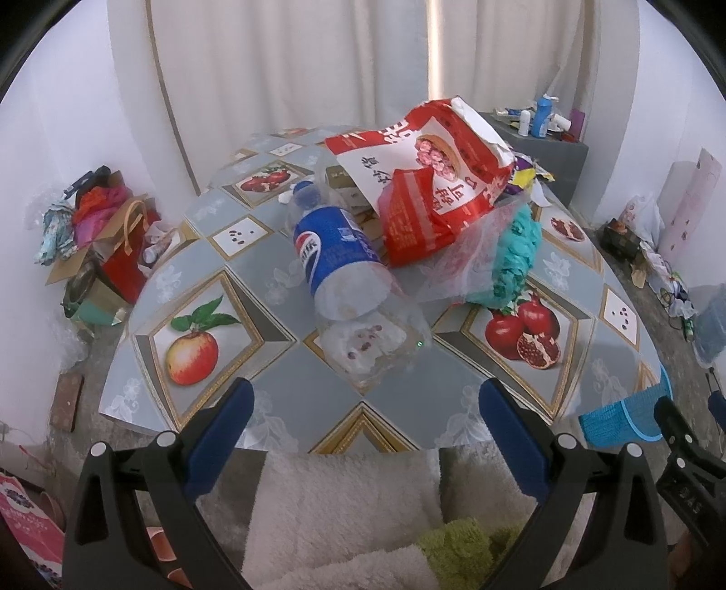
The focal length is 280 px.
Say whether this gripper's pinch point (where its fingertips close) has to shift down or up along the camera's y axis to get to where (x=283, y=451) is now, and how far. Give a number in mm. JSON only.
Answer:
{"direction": "down", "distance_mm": 64}

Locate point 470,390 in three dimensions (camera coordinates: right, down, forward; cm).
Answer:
(7.8, 6.3, 18.1)

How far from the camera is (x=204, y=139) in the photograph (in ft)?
3.226

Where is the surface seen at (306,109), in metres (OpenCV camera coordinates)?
(-0.234, -0.829, 0.963)

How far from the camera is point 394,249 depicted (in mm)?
235

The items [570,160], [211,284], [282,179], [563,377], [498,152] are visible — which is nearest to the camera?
[563,377]

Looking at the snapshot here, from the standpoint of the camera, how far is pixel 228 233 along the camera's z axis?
1.014ft

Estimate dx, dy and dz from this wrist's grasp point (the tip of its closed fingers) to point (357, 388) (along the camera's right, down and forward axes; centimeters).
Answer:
(-0.2, 2.5, 5.7)

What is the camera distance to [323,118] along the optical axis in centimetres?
100.7

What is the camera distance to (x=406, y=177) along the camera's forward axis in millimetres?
236

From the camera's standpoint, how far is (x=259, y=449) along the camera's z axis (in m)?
0.160

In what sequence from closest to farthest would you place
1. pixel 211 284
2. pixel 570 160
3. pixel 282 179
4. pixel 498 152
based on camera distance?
pixel 498 152
pixel 211 284
pixel 282 179
pixel 570 160

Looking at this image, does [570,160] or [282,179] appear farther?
[570,160]

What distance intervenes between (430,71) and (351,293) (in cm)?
114.8

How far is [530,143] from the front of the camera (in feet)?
2.496

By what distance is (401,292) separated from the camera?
0.176 m

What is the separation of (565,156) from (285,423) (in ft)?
4.403

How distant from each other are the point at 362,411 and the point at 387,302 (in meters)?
0.076

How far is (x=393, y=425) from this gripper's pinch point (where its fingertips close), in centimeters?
6.4

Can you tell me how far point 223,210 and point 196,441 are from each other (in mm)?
365

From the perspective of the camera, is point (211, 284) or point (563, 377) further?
point (211, 284)

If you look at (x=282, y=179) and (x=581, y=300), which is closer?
(x=581, y=300)

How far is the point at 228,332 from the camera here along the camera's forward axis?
0.220 meters

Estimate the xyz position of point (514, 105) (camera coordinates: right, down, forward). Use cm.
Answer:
(72.2, -93.2, 91.5)

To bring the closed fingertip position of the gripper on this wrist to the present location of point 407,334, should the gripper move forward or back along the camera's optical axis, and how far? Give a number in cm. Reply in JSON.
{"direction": "forward", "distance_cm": 3.5}

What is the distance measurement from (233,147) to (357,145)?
112.1 centimetres

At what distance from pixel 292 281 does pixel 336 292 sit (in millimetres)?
104
